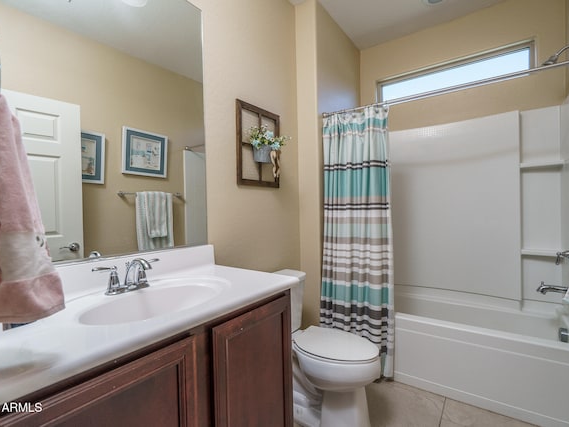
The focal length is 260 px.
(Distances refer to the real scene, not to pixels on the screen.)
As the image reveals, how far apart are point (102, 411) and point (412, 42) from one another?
3.16m

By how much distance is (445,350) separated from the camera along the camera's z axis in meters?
1.62

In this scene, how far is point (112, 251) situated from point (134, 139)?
0.47 meters

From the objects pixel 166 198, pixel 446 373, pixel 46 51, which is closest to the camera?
pixel 46 51

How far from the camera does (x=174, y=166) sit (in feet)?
4.12

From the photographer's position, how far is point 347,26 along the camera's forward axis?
2295mm

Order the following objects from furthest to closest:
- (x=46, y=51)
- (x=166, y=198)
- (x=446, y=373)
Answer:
(x=446, y=373), (x=166, y=198), (x=46, y=51)

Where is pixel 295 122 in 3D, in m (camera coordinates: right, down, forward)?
(0.09, -0.70, 2.04)

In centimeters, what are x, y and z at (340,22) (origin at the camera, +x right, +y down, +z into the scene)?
(48, -163, 224)

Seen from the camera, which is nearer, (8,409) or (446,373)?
(8,409)

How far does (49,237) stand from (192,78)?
920mm

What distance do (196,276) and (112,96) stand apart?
795 millimetres

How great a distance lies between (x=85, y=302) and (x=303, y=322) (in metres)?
1.55

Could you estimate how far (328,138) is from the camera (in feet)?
6.50

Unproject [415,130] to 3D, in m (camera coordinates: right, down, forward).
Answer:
(1.21, -0.77, 2.41)

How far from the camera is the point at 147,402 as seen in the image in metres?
0.61

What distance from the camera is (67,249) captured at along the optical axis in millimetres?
935

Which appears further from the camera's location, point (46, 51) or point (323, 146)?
point (323, 146)

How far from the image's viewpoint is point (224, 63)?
1.48m

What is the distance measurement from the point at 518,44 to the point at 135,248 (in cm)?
306

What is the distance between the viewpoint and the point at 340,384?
1248 mm

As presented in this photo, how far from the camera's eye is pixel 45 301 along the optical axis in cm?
48
